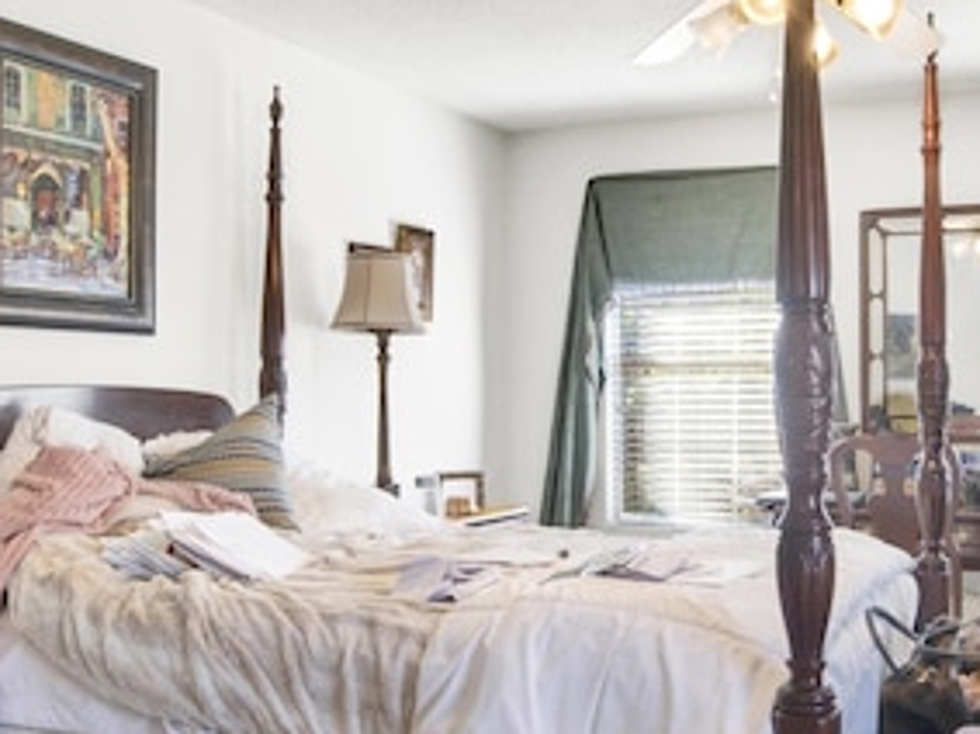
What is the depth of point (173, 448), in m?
3.561
